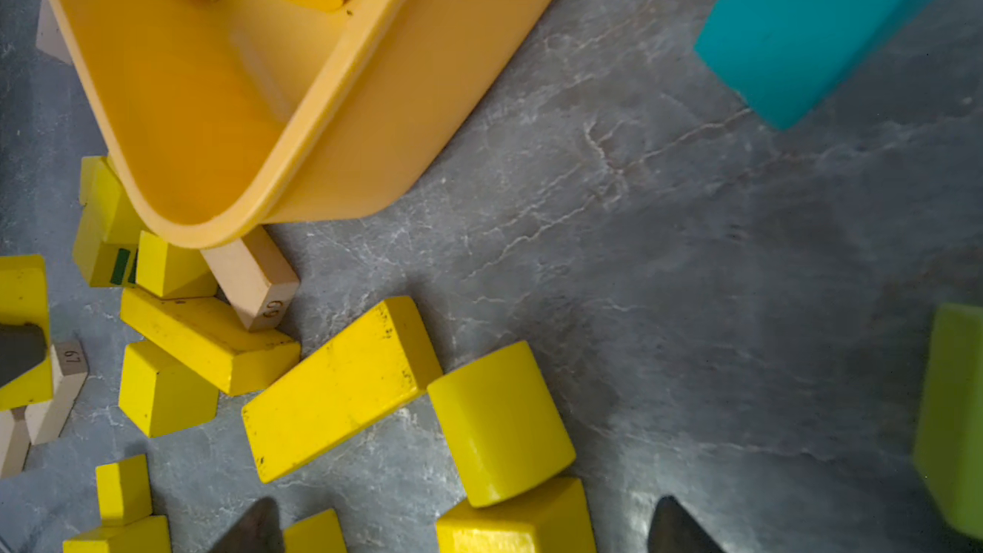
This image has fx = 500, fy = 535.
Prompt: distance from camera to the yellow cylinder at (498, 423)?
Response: 0.122m

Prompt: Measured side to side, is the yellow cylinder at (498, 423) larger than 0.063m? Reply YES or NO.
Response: NO

